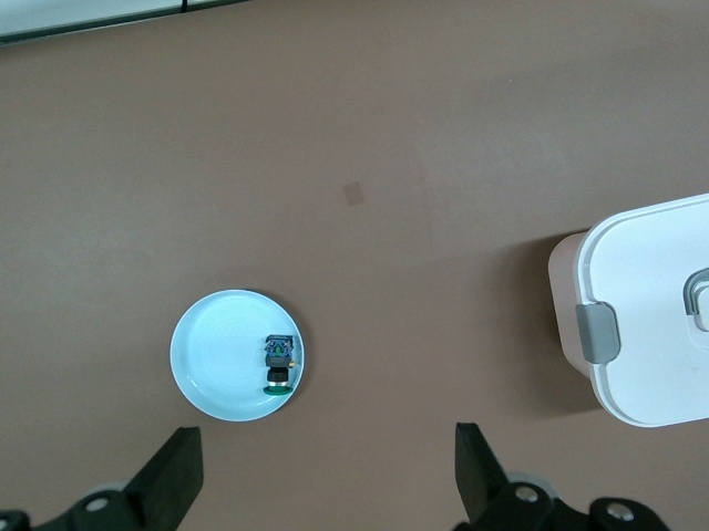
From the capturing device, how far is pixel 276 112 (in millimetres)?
586

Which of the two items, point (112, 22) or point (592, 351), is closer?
point (592, 351)

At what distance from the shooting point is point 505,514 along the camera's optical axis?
0.096 meters

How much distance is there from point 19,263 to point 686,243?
831 millimetres

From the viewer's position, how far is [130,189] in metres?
0.591

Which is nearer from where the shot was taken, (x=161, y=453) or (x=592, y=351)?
(x=161, y=453)

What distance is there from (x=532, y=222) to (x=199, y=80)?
0.498 m

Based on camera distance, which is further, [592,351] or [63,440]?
[63,440]

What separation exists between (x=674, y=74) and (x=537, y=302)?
1.191 ft

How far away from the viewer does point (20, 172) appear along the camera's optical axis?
1.936 ft

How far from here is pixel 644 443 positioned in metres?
0.611

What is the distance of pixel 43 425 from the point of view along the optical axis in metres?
0.609

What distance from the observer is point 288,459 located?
2.007 feet

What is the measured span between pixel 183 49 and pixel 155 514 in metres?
0.622

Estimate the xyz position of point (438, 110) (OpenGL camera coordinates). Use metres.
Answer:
(0.110, 0.220, -0.586)

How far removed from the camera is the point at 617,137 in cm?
58.9

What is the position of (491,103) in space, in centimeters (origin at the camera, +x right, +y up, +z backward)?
(18.3, 22.9, -58.6)

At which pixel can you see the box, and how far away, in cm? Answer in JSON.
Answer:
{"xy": [654, 311], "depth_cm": 44.6}
